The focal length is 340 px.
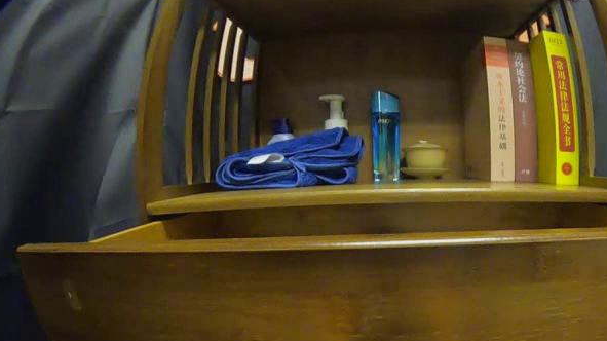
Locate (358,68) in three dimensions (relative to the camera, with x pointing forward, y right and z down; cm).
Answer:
(69.2, 10.4, -25.6)

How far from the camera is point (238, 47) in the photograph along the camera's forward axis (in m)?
0.642

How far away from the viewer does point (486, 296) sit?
0.123 metres

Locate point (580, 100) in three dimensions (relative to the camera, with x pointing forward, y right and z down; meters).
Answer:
(0.350, 0.369, -0.146)

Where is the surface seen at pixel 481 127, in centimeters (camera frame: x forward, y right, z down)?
(50.7, 28.7, -9.5)

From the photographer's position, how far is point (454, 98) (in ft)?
2.104

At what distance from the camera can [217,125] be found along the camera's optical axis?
1.885 feet

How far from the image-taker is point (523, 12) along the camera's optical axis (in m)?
0.488

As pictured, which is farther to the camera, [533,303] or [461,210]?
[461,210]

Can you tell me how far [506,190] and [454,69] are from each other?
473 mm

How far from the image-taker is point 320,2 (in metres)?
0.570

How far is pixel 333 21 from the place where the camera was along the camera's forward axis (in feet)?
2.137

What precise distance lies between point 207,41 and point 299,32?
253 millimetres

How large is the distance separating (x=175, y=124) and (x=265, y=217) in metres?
0.796

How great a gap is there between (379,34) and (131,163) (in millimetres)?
852

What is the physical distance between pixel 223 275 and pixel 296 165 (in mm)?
290

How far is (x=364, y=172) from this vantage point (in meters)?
0.665

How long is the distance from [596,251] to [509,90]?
42.9cm

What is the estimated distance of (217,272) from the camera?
152 millimetres

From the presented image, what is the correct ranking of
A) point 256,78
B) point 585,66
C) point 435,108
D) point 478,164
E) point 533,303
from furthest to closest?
1. point 256,78
2. point 435,108
3. point 478,164
4. point 585,66
5. point 533,303

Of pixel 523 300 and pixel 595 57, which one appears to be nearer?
pixel 523 300

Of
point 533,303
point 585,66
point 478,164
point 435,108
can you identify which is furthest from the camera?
point 435,108

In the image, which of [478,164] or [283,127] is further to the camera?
[283,127]
